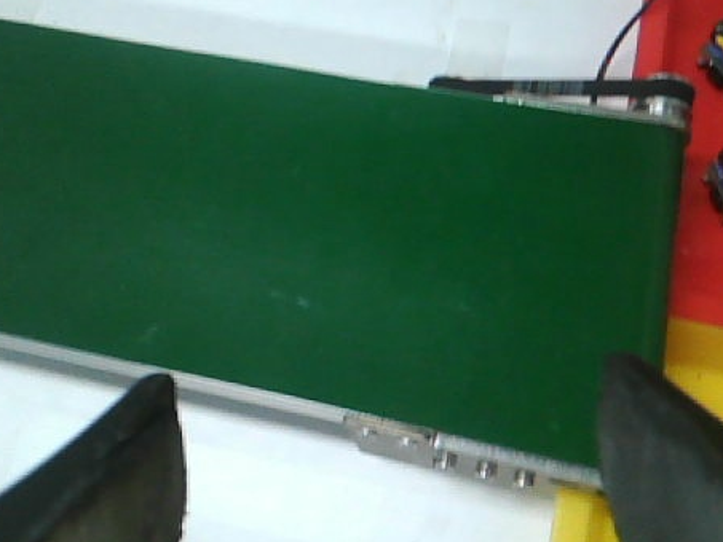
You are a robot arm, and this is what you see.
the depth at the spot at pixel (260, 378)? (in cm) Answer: 30.2 centimetres
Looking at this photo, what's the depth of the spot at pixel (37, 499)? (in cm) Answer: 8.3 centimetres
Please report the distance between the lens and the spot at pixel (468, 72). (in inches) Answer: 16.7 inches
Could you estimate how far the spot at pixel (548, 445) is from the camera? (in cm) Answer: 28.3 centimetres
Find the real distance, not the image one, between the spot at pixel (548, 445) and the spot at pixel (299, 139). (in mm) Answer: 160 millimetres
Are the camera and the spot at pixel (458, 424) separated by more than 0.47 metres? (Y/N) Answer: N
